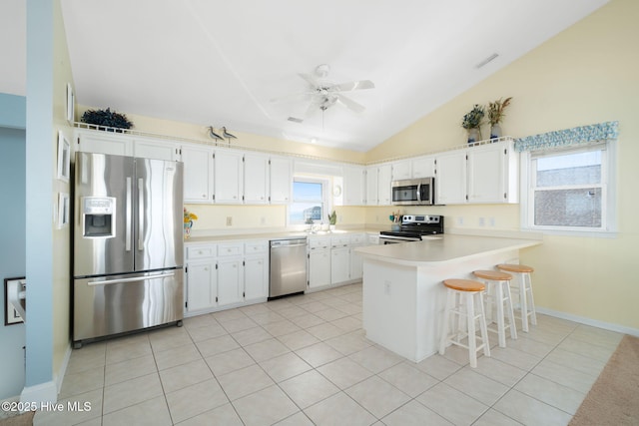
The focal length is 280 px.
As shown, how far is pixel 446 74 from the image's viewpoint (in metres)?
3.93

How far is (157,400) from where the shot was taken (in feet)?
6.51

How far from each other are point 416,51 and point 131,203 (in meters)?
3.67

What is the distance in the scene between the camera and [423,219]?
4781 millimetres

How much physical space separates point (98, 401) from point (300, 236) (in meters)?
2.87

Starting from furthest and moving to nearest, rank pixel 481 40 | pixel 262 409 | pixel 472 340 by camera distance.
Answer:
pixel 481 40, pixel 472 340, pixel 262 409

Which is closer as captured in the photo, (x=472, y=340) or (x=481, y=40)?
(x=472, y=340)

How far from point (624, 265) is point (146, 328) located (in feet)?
17.4

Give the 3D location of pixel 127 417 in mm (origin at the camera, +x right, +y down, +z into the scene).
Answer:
(-1251, 1333, 1812)

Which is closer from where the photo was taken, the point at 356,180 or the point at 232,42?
the point at 232,42

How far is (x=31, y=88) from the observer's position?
6.18ft

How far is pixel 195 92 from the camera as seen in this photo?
349 cm

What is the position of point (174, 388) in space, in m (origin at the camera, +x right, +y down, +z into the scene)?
(-1.10, 1.34, 2.12)

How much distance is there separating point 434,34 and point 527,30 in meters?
1.24

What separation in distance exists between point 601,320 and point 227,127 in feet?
17.8

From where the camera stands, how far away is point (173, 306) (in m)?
3.19

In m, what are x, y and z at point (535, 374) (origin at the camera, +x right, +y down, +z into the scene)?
(1.77, 1.33, 2.28)

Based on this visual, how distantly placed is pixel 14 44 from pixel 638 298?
6544mm

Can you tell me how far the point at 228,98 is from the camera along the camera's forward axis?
370 cm

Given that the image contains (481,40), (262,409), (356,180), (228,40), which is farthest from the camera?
(356,180)

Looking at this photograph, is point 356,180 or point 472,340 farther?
point 356,180

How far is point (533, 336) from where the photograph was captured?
2979mm

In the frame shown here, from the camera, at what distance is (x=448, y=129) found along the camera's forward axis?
15.1 feet
